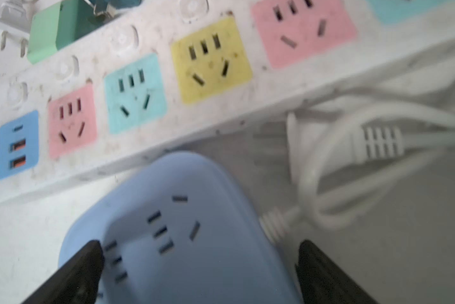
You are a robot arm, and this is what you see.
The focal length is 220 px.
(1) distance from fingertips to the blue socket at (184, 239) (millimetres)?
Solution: ~11 millimetres.
